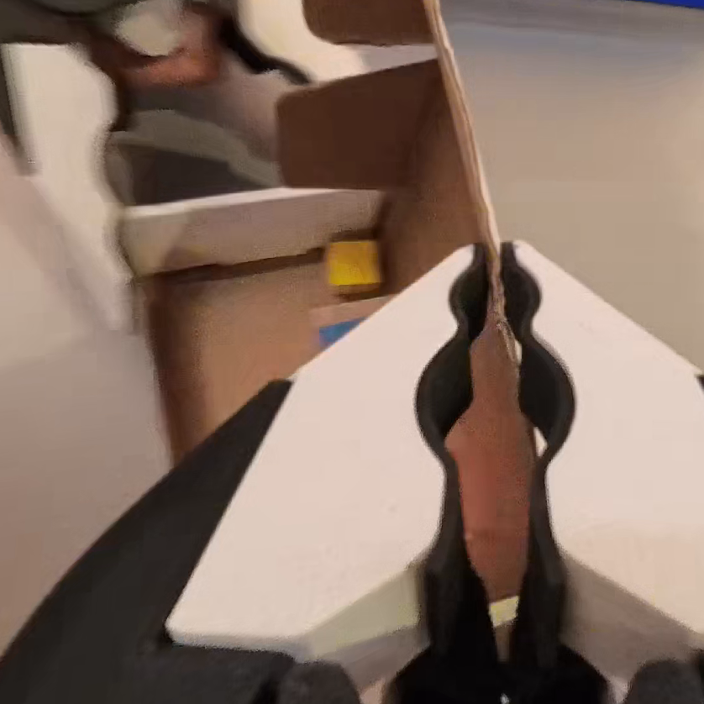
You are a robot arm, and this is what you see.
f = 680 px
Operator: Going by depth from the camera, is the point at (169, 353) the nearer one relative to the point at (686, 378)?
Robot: no
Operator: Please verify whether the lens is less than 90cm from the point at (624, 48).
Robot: yes
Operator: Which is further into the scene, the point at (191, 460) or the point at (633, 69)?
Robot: the point at (633, 69)
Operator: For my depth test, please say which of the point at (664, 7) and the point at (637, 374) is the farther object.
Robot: the point at (664, 7)
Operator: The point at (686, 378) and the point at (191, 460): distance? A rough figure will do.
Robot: 7cm
